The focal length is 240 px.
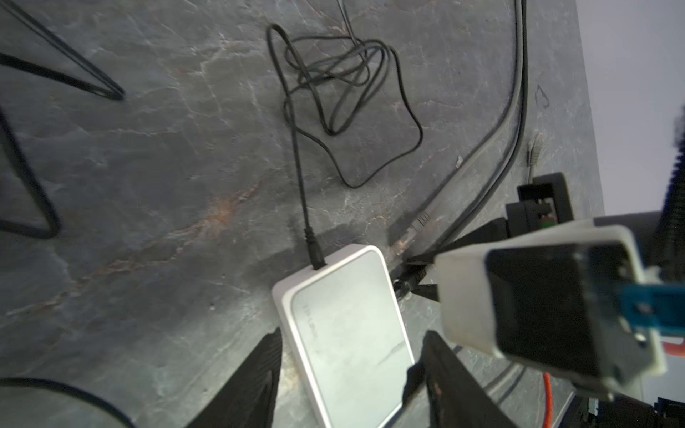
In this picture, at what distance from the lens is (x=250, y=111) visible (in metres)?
0.143

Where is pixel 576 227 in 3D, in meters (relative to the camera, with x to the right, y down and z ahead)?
(0.076, 0.005, 0.080)

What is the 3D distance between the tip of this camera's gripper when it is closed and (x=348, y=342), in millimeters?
55

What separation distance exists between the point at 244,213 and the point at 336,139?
0.079 meters

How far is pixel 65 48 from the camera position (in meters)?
0.105

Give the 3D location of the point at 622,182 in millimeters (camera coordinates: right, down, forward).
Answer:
(559, -53, 488)

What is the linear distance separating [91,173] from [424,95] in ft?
0.768

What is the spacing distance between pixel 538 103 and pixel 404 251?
0.331m

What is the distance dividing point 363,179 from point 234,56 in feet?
0.356

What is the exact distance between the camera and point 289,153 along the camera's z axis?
15.4cm

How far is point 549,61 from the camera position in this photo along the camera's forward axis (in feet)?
1.254

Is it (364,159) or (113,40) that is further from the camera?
(364,159)

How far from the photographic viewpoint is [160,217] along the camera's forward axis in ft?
0.389

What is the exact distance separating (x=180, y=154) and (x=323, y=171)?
3.21 inches

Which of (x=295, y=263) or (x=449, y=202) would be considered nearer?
(x=295, y=263)

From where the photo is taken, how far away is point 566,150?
1.309 feet

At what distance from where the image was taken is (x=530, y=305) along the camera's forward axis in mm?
63

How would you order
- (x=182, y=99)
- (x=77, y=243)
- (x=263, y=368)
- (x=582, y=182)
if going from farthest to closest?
1. (x=582, y=182)
2. (x=182, y=99)
3. (x=77, y=243)
4. (x=263, y=368)

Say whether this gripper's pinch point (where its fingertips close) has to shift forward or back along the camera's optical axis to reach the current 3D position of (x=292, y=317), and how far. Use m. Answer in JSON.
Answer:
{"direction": "forward", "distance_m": 0.033}

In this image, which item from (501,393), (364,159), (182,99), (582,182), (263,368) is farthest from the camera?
(582,182)

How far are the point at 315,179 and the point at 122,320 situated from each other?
0.117 meters

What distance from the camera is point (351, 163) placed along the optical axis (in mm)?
178

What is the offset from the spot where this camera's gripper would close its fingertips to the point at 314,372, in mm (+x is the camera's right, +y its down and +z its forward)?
(-17, 32, 38)

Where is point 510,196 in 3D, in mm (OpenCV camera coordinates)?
(198, -16, 293)

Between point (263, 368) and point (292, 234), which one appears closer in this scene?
point (263, 368)

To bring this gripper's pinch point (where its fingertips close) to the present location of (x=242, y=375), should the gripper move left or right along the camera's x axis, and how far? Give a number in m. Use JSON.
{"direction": "left", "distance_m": 0.030}

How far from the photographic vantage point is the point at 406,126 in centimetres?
20.9
